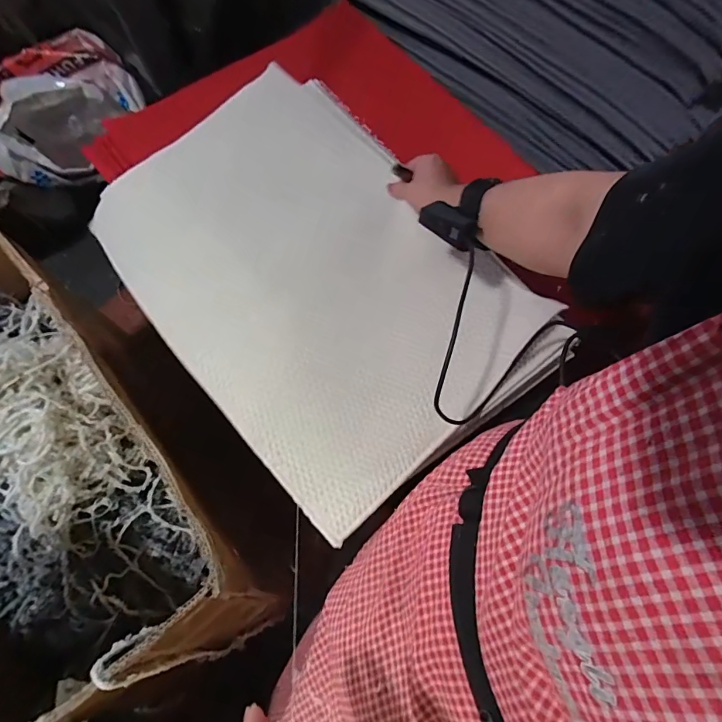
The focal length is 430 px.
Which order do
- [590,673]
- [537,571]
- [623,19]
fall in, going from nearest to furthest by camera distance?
[590,673]
[537,571]
[623,19]

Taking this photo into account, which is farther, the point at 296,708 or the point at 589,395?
the point at 296,708

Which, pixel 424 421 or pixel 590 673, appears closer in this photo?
pixel 590 673

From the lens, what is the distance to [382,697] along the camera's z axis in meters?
0.352

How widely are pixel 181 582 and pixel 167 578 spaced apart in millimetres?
21

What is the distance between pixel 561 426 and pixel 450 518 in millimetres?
178

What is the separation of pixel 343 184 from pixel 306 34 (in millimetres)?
498

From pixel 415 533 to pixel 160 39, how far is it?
165.6 cm

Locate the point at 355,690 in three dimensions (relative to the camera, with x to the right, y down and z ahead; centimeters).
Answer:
(-0.5, 28.3, 36.5)

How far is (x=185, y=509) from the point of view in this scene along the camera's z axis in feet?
1.370

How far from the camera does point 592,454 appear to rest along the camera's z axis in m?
0.186

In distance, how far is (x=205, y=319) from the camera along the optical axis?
1.807 ft

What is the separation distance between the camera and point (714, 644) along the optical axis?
0.136 metres

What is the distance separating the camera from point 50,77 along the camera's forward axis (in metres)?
0.945

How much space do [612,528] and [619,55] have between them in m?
0.742

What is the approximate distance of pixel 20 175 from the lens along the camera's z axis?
95.9 centimetres

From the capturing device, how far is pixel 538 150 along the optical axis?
2.849ft

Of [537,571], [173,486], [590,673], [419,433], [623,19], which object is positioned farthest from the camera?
[623,19]

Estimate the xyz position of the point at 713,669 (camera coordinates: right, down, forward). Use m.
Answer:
(0.112, 0.098, 0.135)

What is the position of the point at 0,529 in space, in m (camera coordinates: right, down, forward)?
(-0.492, 0.230, 0.582)

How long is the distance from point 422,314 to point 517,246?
171mm

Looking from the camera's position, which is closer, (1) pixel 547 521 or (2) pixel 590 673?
(2) pixel 590 673

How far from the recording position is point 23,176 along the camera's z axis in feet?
3.144
